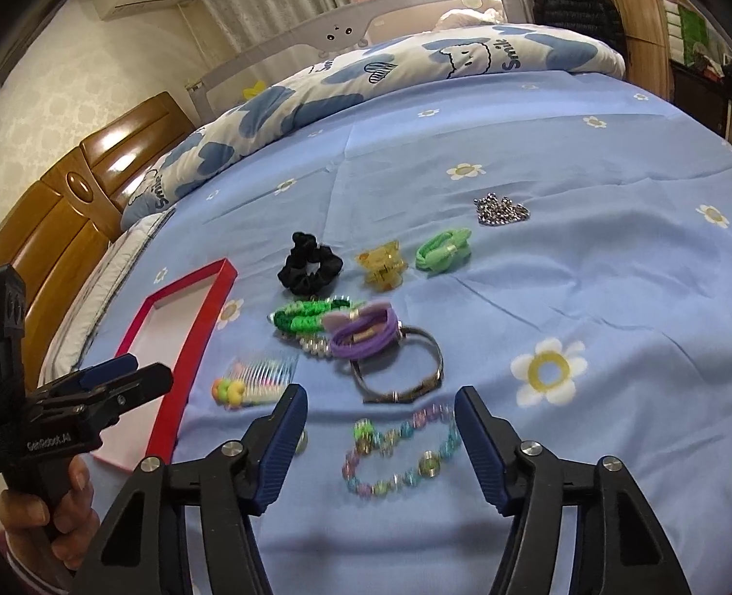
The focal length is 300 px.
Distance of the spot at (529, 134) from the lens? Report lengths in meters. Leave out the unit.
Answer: 0.360
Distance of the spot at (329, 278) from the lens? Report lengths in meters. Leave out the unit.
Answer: 0.278
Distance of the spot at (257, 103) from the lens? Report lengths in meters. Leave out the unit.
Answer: 0.793
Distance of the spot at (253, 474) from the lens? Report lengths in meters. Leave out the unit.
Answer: 0.066
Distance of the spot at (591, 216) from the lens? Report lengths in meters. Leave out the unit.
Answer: 0.203
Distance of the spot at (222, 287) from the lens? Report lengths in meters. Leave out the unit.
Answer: 0.340
